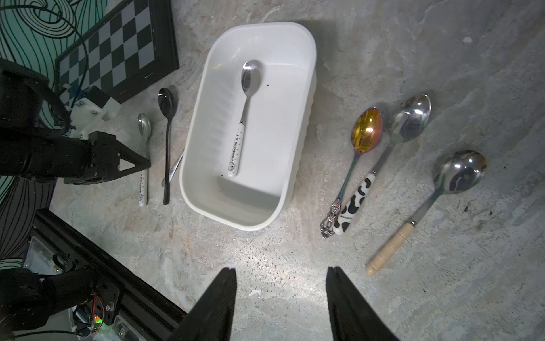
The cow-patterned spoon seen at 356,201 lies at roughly 23cm from the camera.
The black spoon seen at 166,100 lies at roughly 37cm from the camera.
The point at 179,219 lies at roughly 34cm from the camera.
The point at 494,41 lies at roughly 21cm from the camera.
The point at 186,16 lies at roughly 38cm from the camera.
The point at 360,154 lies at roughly 25cm from the camera.
